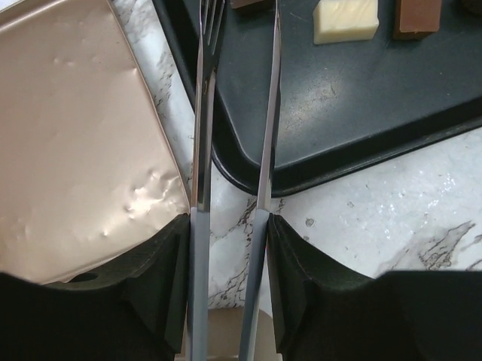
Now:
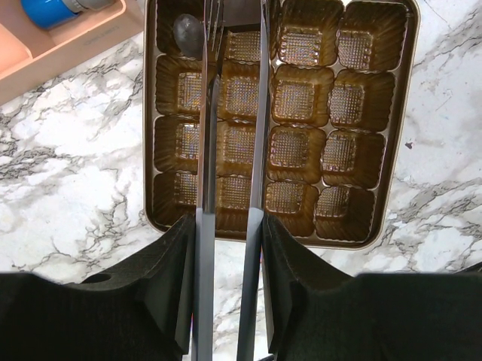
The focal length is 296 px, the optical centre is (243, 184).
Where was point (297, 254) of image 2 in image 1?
on the gripper
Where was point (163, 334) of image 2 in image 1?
on the gripper
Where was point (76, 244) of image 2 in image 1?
out of view
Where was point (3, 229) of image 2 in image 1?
out of view
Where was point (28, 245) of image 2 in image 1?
out of view
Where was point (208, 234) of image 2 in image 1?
moved
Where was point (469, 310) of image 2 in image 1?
on the gripper
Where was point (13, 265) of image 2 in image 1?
out of view
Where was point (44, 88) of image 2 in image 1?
out of view
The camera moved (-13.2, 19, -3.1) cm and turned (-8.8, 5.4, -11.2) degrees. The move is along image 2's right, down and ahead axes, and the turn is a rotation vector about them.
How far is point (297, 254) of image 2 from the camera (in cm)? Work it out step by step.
In image 1: it moves with the camera, so can't triangulate
Estimated depth ~ 9.1 cm
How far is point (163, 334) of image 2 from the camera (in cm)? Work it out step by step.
In image 1: it moves with the camera, so can't triangulate
Estimated depth ~ 8.1 cm
